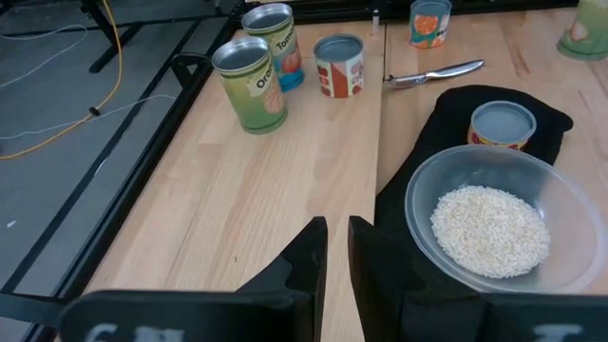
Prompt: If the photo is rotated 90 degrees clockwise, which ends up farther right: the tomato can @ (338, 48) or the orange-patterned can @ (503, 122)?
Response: The tomato can

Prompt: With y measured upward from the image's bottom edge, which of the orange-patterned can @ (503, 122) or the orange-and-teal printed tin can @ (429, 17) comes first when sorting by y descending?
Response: The orange-and-teal printed tin can

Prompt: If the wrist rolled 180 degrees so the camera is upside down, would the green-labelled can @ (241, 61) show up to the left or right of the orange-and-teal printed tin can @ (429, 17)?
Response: Right

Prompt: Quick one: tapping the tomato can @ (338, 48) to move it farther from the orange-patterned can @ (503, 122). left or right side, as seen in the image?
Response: Right

